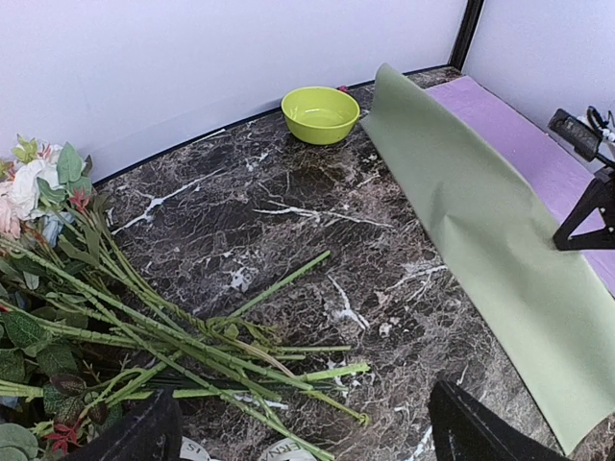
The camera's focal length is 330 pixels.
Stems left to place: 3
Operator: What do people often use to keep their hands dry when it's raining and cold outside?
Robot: Waterproof gloves
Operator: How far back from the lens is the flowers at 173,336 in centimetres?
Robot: about 25.0 centimetres
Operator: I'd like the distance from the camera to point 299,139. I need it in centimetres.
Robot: about 48.1 centimetres
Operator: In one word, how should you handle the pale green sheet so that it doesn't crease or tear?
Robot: Gently
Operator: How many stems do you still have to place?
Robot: There are 3 stems left to place.
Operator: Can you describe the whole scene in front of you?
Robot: A dark marble-patterned surface has a pile of flowers with long green stems on the left and a yellow-green bowl near the back. On the right, a black gripper is at a pale green sheet, with a purple sheet beyond it. Pale walls run behind the surface.
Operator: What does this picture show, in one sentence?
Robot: It shows a dark marble-look surface with long-stemmed flowers, a yellow-green bowl, and pale green and purple sheets, with a black gripper at the green sheet.
